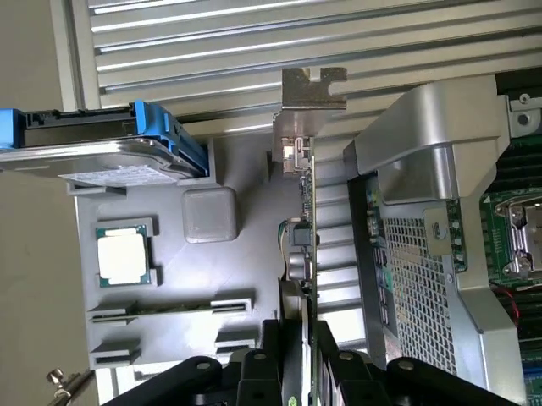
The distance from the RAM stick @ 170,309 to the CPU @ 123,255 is seven centimetres.
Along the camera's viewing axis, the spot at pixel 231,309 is twenty-nine centimetres out.
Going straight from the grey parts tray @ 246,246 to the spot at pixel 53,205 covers one hundred ten centimetres.
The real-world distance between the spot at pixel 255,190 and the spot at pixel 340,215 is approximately nine centimetres.
